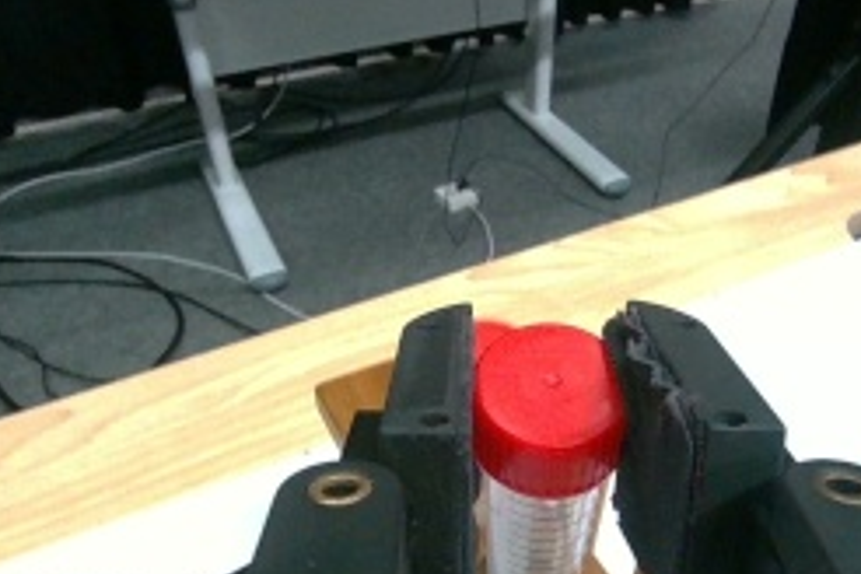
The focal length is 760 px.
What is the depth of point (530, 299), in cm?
38.9
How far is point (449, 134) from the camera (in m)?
1.811
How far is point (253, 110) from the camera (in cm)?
183.7
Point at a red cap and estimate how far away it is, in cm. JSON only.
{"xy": [551, 411], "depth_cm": 8.6}
